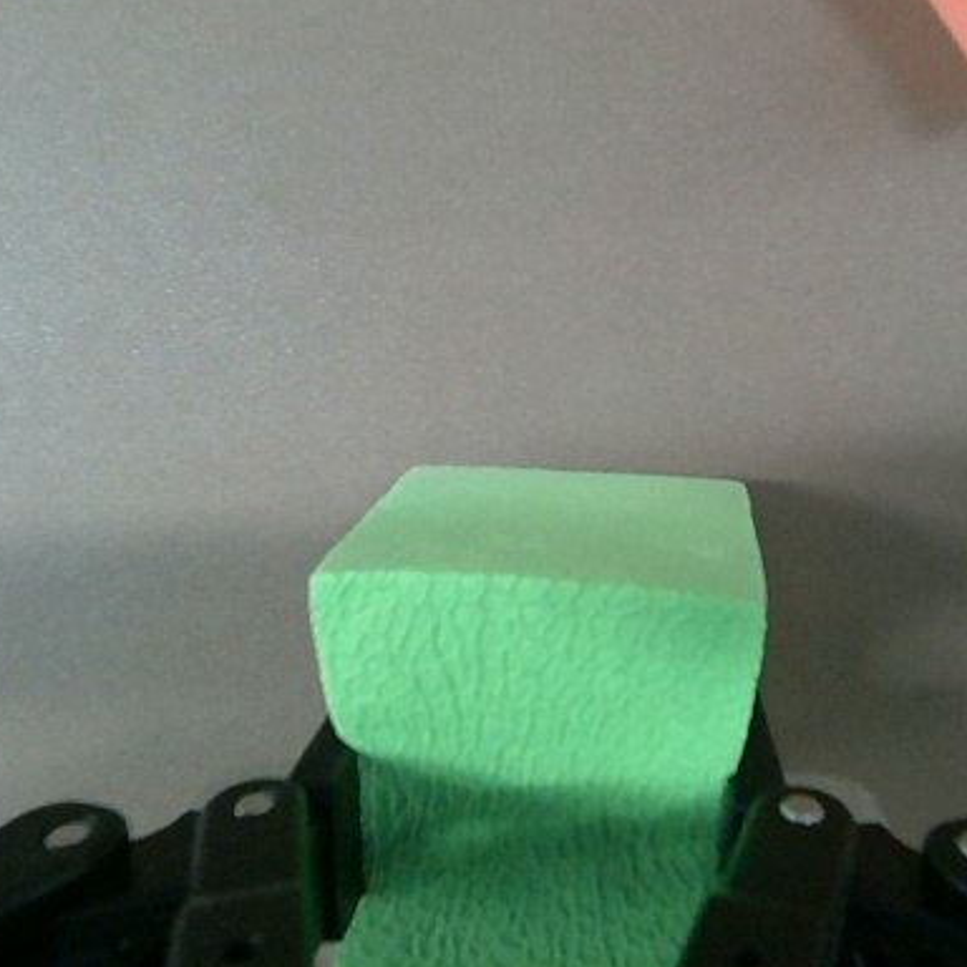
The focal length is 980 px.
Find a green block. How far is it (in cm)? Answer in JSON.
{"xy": [542, 638], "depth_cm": 12.2}
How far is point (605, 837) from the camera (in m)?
0.13
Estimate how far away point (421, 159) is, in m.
0.19
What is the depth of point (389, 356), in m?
0.19
